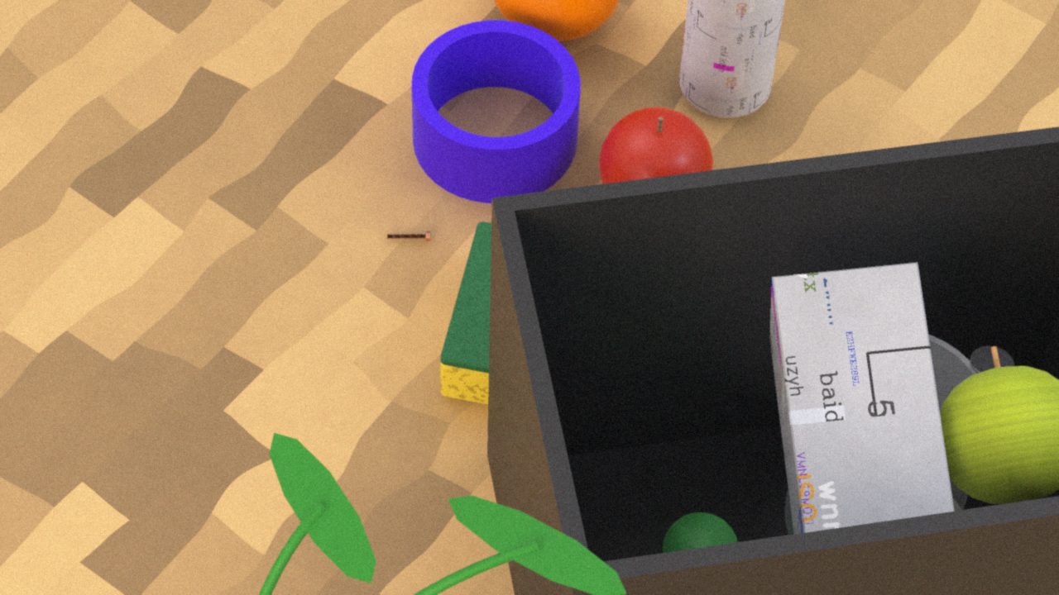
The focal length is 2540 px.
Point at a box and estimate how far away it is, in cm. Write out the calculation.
Location: (857, 397)
Endpoints: (778, 406), (935, 386)
Size in the image = sqrt((935 - 778)^2 + (406 - 386)^2) = 158 px
Physical size: about 7.1 cm
Distance from the camera = focal length * physical size / size in the image = 2540 * 7.1 / 158 = 114.1 cm
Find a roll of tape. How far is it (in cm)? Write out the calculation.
Location: (502, 67)
Endpoints: (412, 111), (578, 111)
Size in the image = 578 - 412 = 166 px
Physical size: about 9.1 cm
Distance from the camera = focal length * physical size / size in the image = 2540 * 9.1 / 166 = 139.2 cm
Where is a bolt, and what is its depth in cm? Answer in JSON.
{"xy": [411, 235], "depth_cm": 139.9}
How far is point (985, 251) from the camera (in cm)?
123.3
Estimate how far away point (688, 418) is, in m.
1.311
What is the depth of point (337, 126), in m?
1.447
